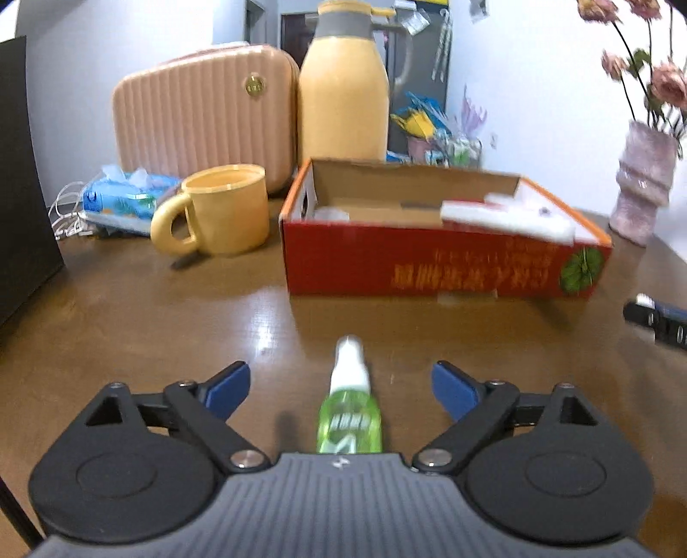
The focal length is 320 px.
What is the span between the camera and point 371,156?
1.459 feet

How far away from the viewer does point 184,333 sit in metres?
0.231

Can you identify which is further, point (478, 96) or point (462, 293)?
point (478, 96)

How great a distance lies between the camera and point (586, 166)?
2.697ft

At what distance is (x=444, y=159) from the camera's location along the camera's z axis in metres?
1.926

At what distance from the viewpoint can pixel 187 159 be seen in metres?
0.421

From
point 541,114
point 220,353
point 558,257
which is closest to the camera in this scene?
point 220,353

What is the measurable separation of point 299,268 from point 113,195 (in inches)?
11.67

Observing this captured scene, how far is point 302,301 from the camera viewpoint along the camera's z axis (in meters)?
0.267

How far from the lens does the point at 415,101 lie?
2.265m

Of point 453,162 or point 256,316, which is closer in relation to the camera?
point 256,316

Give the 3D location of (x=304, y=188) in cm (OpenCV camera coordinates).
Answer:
(-4.2, -11.0, 34.5)

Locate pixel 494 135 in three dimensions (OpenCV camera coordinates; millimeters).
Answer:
(886, -875, 1564)

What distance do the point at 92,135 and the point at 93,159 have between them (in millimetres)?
266

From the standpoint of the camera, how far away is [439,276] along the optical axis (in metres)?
0.258

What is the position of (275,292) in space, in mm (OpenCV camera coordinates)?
(-59, 5, 280)

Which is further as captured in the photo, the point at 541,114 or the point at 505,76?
the point at 505,76

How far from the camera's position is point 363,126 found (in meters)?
0.414

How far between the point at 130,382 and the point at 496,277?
30.5 centimetres

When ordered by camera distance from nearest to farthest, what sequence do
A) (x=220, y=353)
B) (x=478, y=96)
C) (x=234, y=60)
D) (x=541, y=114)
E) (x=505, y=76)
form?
(x=220, y=353)
(x=234, y=60)
(x=541, y=114)
(x=505, y=76)
(x=478, y=96)

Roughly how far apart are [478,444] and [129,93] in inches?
22.51

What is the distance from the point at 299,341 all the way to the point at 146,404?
0.152 meters

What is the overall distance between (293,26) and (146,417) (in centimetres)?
495.2
